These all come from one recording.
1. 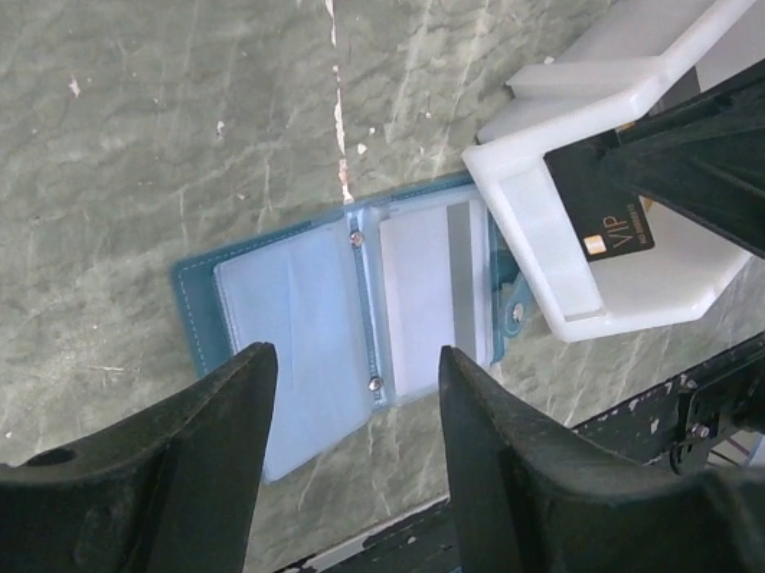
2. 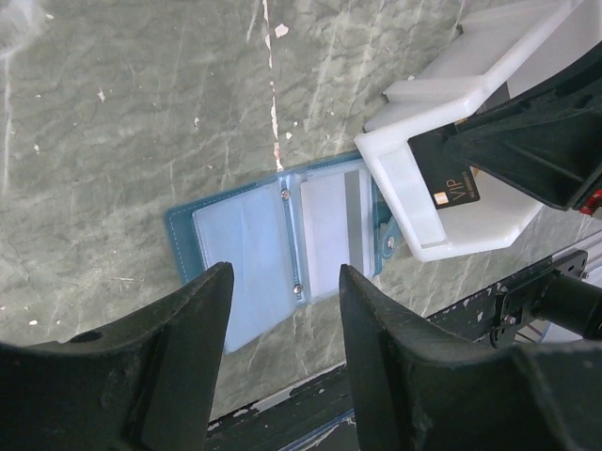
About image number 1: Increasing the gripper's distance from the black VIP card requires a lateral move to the left.
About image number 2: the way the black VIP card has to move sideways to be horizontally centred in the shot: left.
